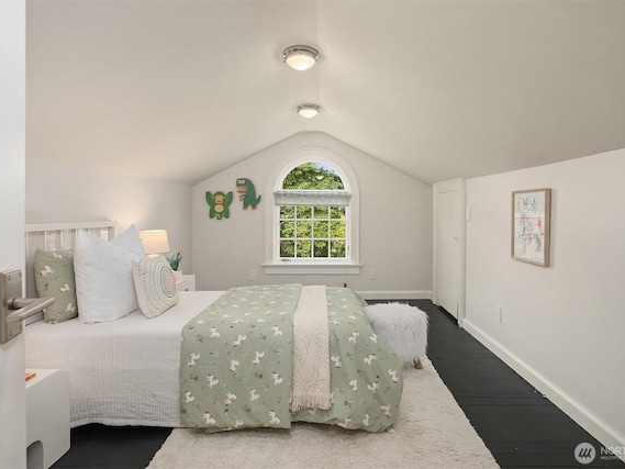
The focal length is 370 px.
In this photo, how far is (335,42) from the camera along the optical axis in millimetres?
2141

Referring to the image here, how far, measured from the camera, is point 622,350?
177cm

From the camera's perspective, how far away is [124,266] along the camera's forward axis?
2.33 meters

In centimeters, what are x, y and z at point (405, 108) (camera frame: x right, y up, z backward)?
(69, 94, -271)

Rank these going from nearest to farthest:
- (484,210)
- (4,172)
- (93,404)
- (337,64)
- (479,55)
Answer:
(4,172)
(479,55)
(93,404)
(337,64)
(484,210)

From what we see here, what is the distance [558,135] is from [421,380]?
1809 mm

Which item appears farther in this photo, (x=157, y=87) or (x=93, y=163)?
(x=93, y=163)

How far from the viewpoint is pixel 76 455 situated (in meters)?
1.88

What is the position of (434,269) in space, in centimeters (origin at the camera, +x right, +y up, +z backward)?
(163, -47, -487)

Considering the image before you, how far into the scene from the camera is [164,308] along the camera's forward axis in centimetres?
236

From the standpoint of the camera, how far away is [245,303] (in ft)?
8.42

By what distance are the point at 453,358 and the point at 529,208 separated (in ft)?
4.47

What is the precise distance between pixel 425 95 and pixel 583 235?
125cm

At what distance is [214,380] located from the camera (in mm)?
1984

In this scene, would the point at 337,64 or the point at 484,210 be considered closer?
the point at 337,64

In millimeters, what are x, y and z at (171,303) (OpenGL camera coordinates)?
(-919, -454, -2449)

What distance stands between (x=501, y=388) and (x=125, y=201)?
346cm

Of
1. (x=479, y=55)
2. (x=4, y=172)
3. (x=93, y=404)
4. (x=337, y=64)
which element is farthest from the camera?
(x=337, y=64)

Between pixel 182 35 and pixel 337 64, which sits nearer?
pixel 182 35

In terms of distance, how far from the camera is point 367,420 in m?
1.96

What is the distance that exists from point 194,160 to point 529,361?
11.9ft

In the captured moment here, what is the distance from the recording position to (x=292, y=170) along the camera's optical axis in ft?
17.1

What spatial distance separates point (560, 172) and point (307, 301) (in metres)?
1.83
